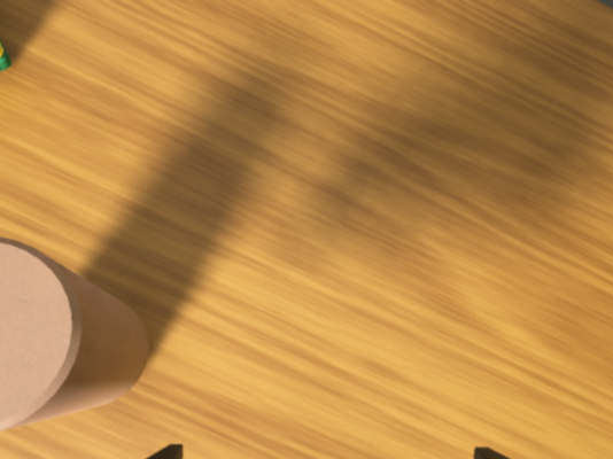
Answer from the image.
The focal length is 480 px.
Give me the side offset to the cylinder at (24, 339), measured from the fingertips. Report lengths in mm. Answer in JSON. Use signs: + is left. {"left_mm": 63}
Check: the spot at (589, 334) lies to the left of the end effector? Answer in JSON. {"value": false}
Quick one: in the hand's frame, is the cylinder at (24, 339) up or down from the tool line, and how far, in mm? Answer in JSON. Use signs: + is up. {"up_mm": 40}
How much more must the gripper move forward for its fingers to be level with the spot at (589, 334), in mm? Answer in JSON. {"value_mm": 82}
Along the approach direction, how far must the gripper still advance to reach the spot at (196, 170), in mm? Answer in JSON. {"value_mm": 95}
